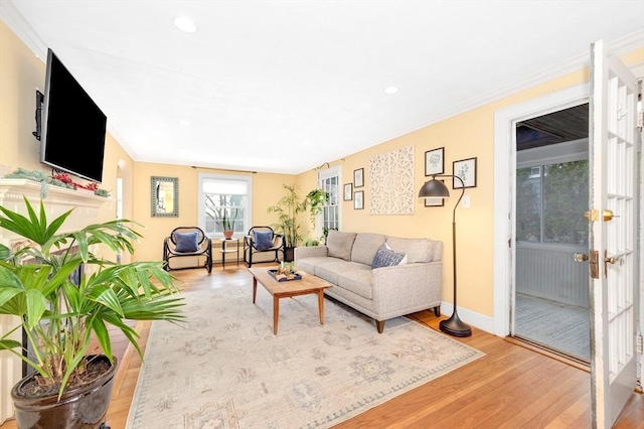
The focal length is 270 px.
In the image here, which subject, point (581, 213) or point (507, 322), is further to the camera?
point (581, 213)

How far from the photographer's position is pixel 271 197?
7.01 metres

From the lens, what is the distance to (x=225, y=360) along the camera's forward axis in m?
2.14

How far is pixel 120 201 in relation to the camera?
5.18m

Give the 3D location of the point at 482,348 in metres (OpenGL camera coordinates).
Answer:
(1.40, -1.17, -2.32)

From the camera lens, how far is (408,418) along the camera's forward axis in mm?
1531

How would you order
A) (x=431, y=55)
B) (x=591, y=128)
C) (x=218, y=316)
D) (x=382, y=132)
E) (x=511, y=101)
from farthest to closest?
(x=382, y=132) → (x=218, y=316) → (x=511, y=101) → (x=431, y=55) → (x=591, y=128)

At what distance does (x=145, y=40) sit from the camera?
6.16 ft

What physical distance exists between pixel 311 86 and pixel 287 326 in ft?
7.89

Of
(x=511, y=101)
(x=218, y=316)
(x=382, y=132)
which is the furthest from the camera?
(x=382, y=132)

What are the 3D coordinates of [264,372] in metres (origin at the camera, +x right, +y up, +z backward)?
(-0.43, -1.17, -1.97)

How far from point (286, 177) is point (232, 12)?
562 cm

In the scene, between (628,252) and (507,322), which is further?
(507,322)

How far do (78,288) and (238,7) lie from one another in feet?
5.47

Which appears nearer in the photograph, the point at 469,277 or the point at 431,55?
the point at 431,55

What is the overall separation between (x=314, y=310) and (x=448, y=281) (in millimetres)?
1603

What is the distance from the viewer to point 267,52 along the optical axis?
202 centimetres

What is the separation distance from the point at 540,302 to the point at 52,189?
17.0 feet

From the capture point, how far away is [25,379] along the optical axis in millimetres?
1130

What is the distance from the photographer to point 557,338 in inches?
98.4

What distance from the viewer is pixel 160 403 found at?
64.5 inches

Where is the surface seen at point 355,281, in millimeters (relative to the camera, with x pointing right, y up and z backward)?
(372, -739, -2936)

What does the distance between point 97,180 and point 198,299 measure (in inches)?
73.9
